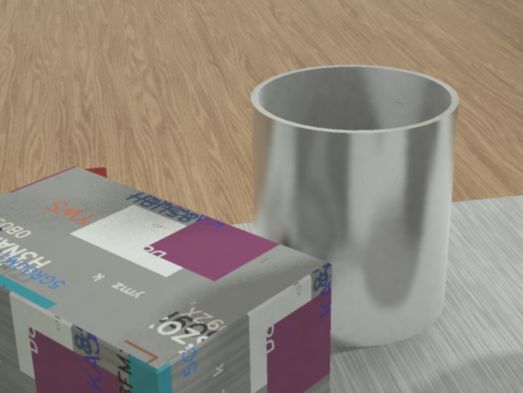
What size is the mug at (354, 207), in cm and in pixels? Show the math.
Physical size ≈ 13.5 cm
Endpoints: (354, 65), (354, 346)
Size in the image = 346 - 65 = 281 px
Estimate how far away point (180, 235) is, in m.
0.312
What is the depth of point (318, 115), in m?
0.474
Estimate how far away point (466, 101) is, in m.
3.031
